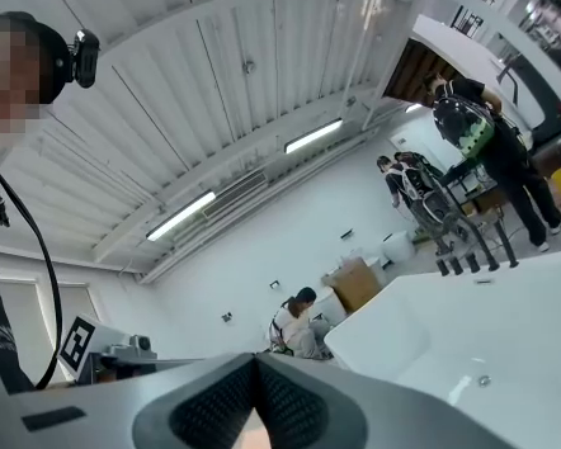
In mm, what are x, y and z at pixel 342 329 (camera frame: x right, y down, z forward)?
(414, 654, 1111)

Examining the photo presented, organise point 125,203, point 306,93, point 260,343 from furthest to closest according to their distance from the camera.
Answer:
point 260,343
point 306,93
point 125,203

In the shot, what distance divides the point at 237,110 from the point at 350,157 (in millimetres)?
2923

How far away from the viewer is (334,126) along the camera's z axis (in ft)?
9.366

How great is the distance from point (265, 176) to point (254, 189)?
278 millimetres

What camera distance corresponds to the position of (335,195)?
12.747ft

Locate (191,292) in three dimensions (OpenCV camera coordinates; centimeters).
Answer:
(-170.5, 127.4, 326.8)

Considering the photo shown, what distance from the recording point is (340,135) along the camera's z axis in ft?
12.416

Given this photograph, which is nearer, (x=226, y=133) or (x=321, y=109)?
(x=226, y=133)

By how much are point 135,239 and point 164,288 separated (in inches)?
54.64

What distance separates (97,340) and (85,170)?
78.62 inches

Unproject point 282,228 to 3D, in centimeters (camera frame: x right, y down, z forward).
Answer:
(3.8, 8.1, 367.1)

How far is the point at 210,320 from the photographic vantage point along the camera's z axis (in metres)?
3.125

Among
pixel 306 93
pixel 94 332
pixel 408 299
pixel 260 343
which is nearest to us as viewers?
pixel 94 332

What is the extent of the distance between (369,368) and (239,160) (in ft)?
8.989

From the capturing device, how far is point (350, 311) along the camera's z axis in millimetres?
2608

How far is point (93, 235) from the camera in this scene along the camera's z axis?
1776 mm

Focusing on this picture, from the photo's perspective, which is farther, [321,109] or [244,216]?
[244,216]

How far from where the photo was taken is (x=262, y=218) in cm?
371.7

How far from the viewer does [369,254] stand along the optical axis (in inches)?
139.39

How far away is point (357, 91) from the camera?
274.7cm

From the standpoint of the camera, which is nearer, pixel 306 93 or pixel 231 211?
pixel 306 93

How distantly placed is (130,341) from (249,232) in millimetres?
3503
